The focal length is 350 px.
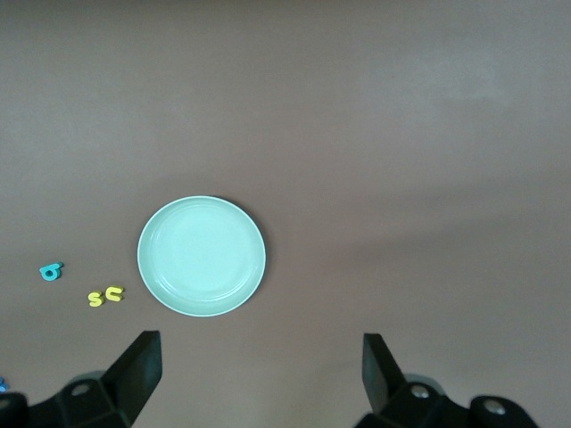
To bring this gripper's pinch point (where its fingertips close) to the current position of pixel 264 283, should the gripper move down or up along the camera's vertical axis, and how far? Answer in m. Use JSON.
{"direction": "down", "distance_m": 0.054}

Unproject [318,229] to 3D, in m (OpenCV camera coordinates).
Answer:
(0.050, 0.023, 0.570)

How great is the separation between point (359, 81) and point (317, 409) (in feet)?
1.902

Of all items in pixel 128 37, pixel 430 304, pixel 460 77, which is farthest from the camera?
pixel 430 304

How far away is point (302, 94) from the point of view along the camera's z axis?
0.527 metres

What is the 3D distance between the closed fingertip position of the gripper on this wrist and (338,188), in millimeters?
419

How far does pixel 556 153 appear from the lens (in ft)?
1.874

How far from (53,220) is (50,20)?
0.291 meters

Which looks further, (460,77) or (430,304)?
(430,304)

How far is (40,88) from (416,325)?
71.5 cm

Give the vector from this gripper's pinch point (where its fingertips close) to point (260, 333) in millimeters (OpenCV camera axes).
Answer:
(-37, 145, 435)

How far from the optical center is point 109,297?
1.848 ft

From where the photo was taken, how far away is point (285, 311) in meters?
0.594

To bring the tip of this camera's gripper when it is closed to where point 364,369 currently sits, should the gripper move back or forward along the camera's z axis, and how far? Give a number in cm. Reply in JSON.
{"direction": "back", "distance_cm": 1.8}

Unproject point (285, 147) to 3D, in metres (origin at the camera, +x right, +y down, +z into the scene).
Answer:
(-0.004, -0.106, 0.541)

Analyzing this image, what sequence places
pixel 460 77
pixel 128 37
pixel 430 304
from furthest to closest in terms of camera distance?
pixel 430 304, pixel 460 77, pixel 128 37

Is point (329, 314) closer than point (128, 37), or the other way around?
point (128, 37)

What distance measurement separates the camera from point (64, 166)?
524 millimetres

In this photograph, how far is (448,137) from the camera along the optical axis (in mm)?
555

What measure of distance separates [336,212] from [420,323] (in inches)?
10.12

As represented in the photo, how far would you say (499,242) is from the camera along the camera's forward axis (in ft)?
1.951

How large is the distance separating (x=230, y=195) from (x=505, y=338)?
56.2 cm

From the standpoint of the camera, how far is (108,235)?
55.0 cm

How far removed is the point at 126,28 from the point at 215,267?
38.1 cm

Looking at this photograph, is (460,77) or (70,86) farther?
(460,77)

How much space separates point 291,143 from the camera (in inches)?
21.28

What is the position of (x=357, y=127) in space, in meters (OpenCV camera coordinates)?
(0.109, -0.139, 0.542)
